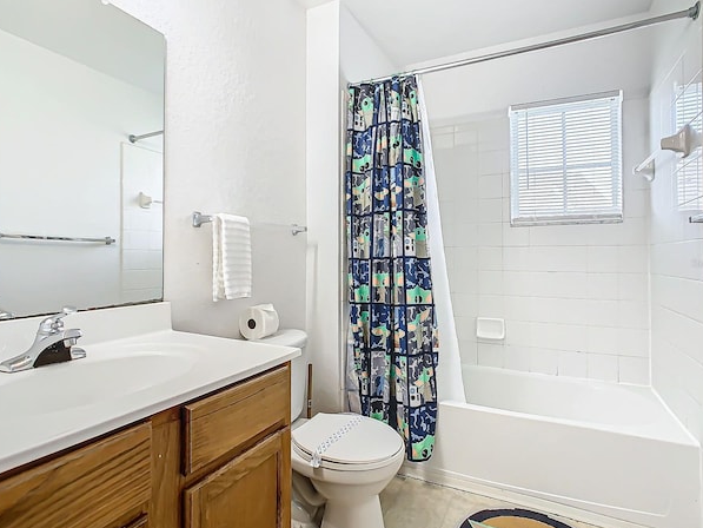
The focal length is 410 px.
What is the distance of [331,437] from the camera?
1606 mm

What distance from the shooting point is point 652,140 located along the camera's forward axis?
2.20 meters

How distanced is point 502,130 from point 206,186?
1.93m

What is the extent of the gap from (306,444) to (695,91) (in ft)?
6.63

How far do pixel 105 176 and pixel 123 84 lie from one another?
0.30 m

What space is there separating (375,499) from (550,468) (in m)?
0.83

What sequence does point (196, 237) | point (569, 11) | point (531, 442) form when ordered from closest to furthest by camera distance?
1. point (196, 237)
2. point (531, 442)
3. point (569, 11)

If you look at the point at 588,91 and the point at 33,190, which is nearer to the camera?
the point at 33,190

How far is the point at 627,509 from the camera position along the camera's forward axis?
1.67m

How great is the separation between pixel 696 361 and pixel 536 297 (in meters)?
1.01

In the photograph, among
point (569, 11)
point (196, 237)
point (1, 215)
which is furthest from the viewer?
point (569, 11)

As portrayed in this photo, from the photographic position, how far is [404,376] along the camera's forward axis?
196cm

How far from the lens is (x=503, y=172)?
8.60ft

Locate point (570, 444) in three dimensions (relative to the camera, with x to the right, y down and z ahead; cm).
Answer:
(96, 79, 176)

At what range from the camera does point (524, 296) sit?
2583mm

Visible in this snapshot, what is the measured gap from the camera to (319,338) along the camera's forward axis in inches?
84.8

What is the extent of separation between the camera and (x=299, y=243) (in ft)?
7.07

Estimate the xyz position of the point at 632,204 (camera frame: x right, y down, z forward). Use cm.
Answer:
(162, -34, 232)

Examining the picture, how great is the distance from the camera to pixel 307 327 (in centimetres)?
218

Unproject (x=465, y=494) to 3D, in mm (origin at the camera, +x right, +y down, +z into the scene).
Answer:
(546, 1097, 1939)

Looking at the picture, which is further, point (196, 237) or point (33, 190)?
point (196, 237)

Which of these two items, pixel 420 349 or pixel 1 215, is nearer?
pixel 1 215

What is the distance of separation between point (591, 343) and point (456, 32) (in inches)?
79.8
